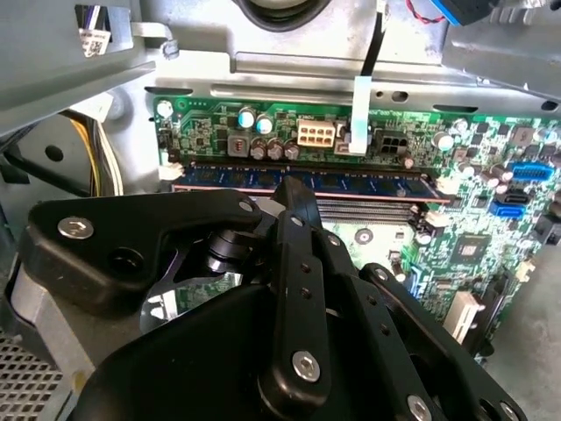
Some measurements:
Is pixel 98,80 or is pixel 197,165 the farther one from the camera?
pixel 197,165
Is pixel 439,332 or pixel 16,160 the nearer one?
pixel 439,332
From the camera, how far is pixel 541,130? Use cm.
18.8 centimetres
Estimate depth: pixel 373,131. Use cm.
18.9 centimetres
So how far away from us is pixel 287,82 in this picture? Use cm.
18.7 centimetres
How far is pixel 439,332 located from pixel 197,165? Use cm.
13.9 centimetres
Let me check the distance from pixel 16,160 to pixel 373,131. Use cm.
20.8 centimetres
